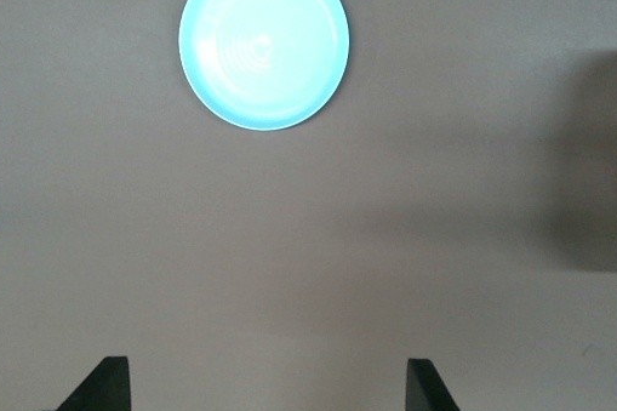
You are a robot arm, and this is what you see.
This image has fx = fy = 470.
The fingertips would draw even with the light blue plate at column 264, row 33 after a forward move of 14.8 in.
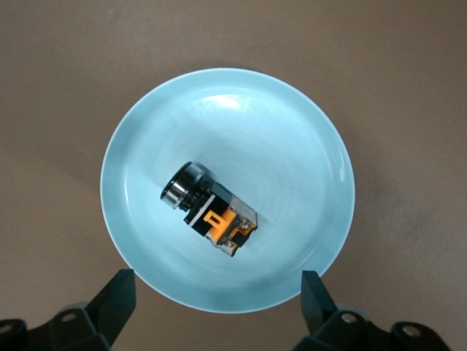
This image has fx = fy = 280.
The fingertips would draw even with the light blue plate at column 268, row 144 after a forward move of 2.1 in.
